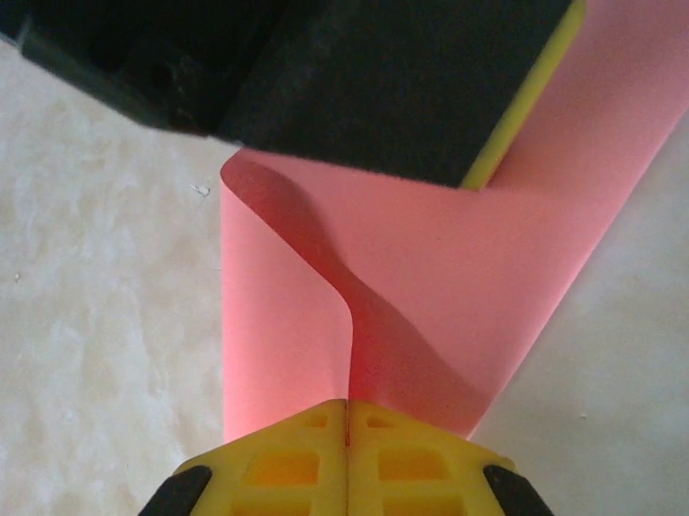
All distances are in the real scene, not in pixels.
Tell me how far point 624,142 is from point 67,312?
0.621 ft

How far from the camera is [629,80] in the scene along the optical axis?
9.2cm

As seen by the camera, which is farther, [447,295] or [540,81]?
[447,295]

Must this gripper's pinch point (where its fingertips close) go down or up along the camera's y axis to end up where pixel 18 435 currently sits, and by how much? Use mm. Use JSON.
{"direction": "down", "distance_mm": 31}

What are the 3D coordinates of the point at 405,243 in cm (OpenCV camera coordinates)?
(1.5, -0.5, 10.7)

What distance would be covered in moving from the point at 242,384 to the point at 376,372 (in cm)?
4.1

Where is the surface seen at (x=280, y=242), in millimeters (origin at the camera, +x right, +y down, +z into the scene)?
(-19, -6, 124)

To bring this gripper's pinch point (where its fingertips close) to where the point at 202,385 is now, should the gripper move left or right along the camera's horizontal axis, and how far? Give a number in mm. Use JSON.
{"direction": "left", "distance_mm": 43}

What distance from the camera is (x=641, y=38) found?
92mm

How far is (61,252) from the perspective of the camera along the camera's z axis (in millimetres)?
174

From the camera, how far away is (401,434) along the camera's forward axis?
0.073 metres

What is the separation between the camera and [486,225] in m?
0.099

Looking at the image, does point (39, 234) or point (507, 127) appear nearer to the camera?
point (507, 127)

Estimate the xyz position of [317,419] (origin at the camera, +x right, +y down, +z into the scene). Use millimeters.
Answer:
(-5, 30, 81)

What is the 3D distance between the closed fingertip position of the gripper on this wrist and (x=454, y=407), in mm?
24

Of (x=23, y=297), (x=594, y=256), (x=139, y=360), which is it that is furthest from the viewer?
(x=23, y=297)

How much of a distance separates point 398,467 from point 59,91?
0.233 meters

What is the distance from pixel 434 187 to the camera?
10.6 centimetres

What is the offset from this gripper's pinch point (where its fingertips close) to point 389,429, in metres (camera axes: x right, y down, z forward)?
(0.007, -0.005, -0.017)

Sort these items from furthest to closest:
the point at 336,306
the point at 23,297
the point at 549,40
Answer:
1. the point at 23,297
2. the point at 336,306
3. the point at 549,40

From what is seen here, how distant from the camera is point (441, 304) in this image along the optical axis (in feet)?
0.327

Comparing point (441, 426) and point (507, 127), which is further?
point (441, 426)

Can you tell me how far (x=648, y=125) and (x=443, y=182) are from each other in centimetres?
5.8

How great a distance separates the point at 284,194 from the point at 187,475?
0.275 ft

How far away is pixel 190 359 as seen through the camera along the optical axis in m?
0.131

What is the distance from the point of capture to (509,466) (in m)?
0.064

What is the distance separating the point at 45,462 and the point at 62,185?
0.113 meters
